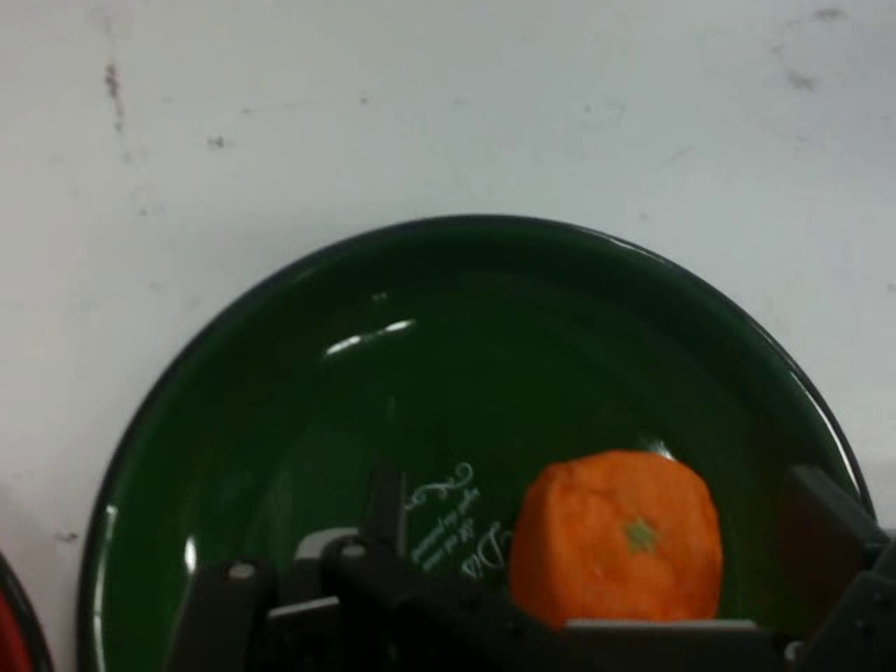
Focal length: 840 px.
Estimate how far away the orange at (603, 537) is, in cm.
23.0
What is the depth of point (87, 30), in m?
0.369
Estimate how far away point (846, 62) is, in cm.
33.3
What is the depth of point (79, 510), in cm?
27.8
